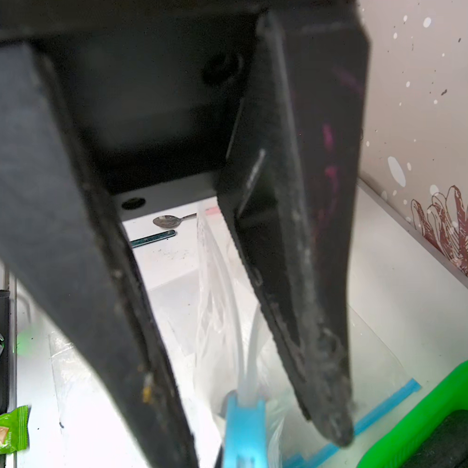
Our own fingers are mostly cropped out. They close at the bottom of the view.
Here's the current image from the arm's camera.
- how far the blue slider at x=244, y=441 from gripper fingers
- Approximately 2.1 centimeters.
